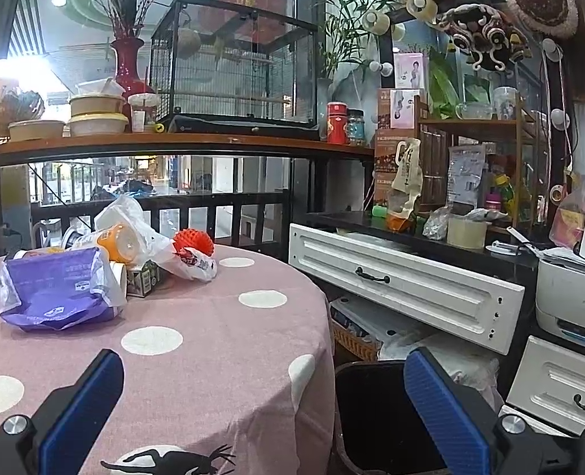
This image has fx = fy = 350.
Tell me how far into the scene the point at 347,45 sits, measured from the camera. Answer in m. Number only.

1.38

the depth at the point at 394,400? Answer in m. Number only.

0.62

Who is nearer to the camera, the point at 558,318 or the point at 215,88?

point at 558,318

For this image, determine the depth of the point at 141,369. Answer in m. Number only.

0.29

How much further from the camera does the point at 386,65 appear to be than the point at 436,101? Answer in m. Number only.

0.32

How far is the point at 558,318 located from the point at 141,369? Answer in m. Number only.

0.71

